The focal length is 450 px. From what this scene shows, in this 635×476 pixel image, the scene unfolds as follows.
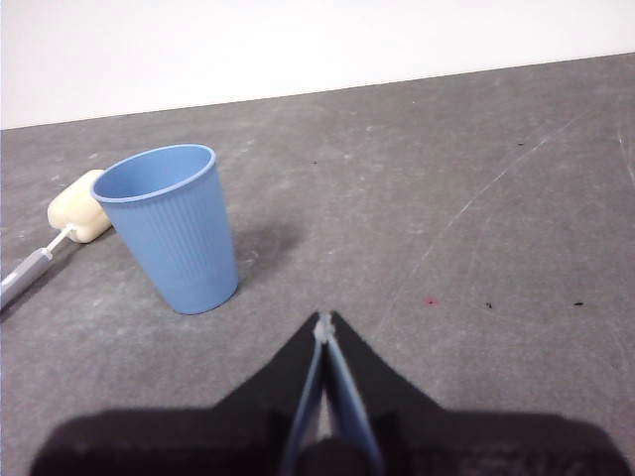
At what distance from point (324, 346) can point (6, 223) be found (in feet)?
1.858

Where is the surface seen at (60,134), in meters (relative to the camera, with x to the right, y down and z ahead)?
(-0.480, -0.185, 0.814)

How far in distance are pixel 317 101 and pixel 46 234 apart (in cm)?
42.2

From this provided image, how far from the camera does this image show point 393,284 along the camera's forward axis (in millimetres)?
323

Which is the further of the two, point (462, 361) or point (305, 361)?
point (462, 361)

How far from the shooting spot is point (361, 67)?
707mm

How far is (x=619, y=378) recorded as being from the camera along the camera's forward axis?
232mm

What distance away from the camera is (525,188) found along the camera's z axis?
1.291 ft

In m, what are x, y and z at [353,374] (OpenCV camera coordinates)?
(0.006, 0.028, 0.092)

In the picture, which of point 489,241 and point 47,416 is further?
point 489,241

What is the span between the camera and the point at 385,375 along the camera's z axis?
92 millimetres

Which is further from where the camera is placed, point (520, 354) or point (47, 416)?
point (47, 416)

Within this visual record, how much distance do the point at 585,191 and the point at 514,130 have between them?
14.5 centimetres

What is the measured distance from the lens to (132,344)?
31.9 cm

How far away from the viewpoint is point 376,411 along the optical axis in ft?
0.256

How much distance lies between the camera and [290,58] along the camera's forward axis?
717 millimetres

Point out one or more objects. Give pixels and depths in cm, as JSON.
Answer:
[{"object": "cup", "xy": [174, 233], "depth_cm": 29.2}]

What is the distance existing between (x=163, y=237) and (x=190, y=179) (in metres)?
0.044
